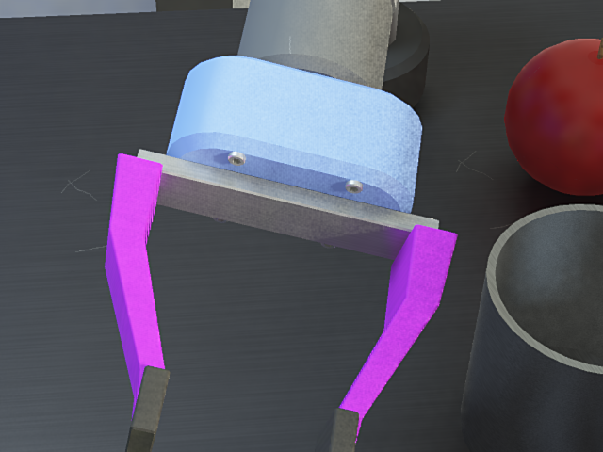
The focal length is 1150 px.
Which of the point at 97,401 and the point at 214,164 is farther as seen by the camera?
the point at 97,401

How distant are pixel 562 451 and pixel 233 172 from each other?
0.536 ft

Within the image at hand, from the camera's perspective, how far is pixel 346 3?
13.78 inches

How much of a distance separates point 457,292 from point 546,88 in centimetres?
9.9

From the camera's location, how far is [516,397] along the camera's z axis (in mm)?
399

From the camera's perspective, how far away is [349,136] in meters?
0.327

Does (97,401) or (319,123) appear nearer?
(319,123)

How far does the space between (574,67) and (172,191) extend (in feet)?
0.811

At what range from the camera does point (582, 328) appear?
0.469m

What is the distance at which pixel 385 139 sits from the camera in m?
0.329

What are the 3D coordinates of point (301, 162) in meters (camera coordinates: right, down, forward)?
(0.000, -0.018, 0.322)

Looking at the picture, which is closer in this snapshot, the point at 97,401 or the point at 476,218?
the point at 97,401

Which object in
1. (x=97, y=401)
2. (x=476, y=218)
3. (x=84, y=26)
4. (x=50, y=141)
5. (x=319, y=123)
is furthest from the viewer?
(x=84, y=26)

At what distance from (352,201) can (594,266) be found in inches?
5.94

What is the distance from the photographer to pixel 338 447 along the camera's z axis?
0.957ft

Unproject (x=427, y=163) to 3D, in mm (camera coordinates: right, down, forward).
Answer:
(62, -31, 566)

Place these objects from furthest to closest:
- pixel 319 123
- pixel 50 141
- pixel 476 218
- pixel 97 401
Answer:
1. pixel 50 141
2. pixel 476 218
3. pixel 97 401
4. pixel 319 123

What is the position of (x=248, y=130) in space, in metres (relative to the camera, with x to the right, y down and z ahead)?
(-0.015, -0.027, 0.321)

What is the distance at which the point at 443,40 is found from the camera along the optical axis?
2.096 ft

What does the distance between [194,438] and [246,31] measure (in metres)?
0.172

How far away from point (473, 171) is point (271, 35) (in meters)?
0.239

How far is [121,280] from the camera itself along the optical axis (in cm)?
30.3

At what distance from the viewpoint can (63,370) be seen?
0.472 metres
